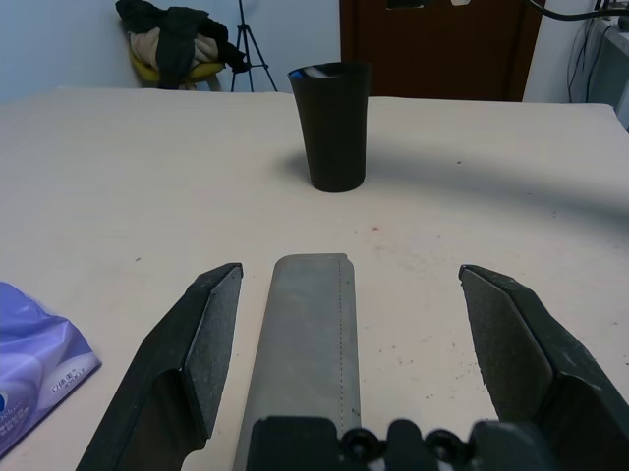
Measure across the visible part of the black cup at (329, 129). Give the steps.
Actual span ~ 13.1 cm
Opposite edges: (329, 64), (329, 191)
Span in the image = 191 - 64 = 127 px
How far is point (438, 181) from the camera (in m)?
0.409
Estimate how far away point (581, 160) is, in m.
0.424
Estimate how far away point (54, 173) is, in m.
0.508
